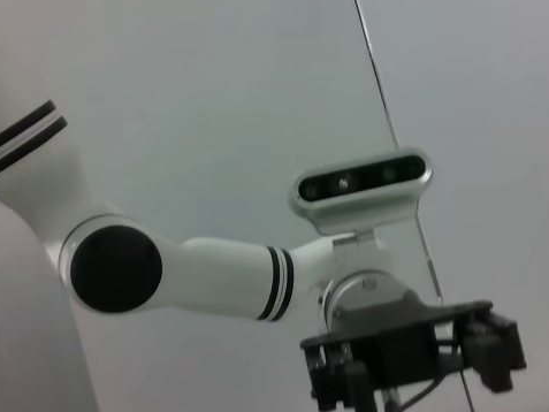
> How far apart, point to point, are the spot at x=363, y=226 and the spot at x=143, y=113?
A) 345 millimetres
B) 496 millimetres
A) 345 millimetres
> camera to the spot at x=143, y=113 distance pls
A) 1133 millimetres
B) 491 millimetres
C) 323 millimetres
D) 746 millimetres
D) 746 millimetres
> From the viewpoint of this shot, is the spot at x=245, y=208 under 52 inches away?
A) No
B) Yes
B) Yes
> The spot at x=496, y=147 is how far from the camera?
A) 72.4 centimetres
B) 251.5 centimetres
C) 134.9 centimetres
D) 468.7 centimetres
A) 72.4 centimetres
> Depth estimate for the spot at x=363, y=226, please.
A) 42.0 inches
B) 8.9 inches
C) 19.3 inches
C) 19.3 inches
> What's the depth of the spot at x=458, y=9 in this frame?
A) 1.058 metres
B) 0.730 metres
B) 0.730 metres
